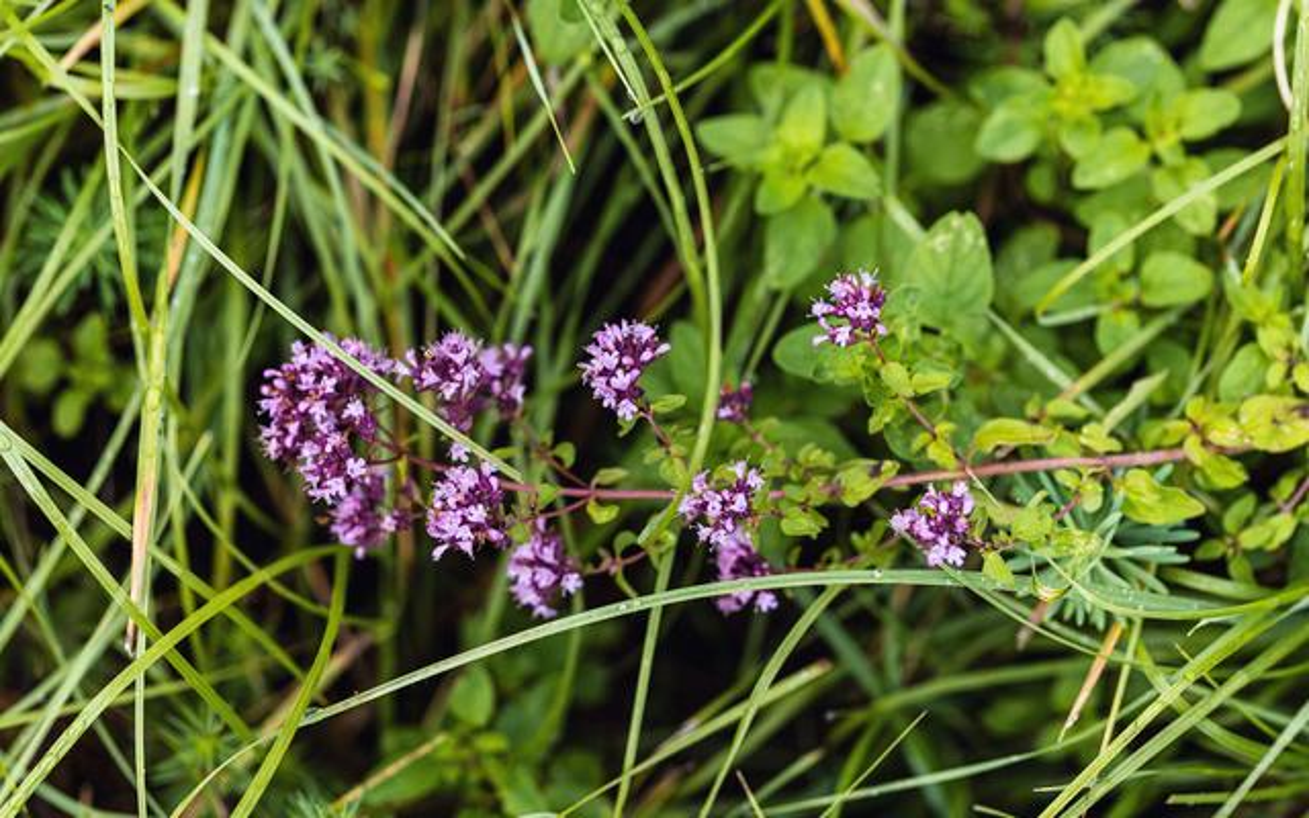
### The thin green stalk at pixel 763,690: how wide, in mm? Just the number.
3

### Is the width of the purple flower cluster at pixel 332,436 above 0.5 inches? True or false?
True.

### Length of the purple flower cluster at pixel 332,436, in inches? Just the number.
2.0

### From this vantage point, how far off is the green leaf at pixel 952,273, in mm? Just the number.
508

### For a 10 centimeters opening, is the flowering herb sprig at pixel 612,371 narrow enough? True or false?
True.

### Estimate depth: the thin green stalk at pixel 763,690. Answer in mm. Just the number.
473

